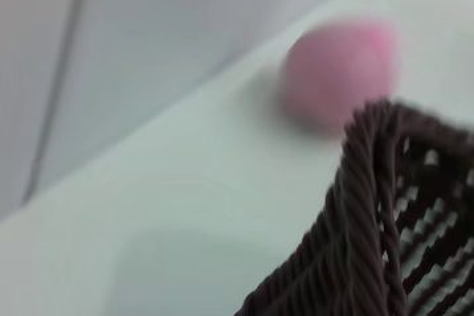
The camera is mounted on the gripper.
Operator: Planning a pinch grasp on the peach: how wide is it?
1) 0.093 metres
2) 0.066 metres
3) 0.033 metres
4) 0.047 metres
Robot: 2
Operator: Could you estimate how far the peach is from the camera?
1) 0.297 metres
2) 0.447 metres
Robot: 2
